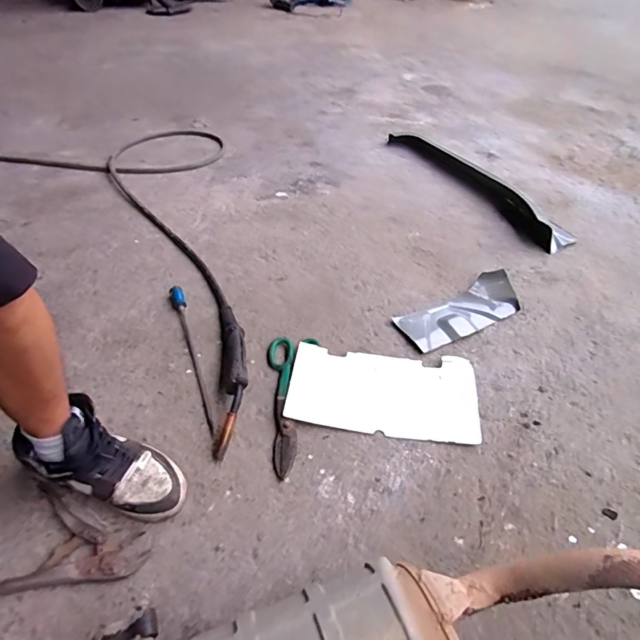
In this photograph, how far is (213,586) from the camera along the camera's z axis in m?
0.608

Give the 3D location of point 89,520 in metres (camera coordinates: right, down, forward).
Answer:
(-0.342, 0.297, 0.655)

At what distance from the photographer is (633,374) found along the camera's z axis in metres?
0.876

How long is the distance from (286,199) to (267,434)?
803 millimetres

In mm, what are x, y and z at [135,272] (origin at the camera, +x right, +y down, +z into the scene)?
(-451, -116, 1079)

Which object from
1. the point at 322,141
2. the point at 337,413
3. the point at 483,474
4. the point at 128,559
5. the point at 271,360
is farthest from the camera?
the point at 322,141

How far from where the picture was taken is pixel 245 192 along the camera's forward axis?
1378mm

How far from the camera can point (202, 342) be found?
3.011 ft

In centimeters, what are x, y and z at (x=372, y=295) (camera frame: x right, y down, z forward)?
(12.3, -5.7, 103.7)

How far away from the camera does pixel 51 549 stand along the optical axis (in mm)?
631

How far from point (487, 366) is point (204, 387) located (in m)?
0.560

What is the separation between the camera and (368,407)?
2.651 ft

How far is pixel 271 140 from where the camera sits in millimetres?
1715

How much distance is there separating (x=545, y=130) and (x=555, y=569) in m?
1.796

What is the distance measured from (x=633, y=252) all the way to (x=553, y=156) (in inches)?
24.12

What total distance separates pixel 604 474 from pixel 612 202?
105.6 cm

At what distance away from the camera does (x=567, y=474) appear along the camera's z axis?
0.721 meters

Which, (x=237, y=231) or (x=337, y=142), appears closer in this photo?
(x=237, y=231)

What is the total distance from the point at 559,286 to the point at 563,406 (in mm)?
391

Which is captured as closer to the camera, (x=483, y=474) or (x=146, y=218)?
(x=483, y=474)

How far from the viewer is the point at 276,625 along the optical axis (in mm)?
461

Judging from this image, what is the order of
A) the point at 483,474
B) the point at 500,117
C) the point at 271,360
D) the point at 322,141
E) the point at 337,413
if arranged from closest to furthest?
the point at 483,474 < the point at 337,413 < the point at 271,360 < the point at 322,141 < the point at 500,117

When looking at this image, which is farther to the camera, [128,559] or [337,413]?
[337,413]
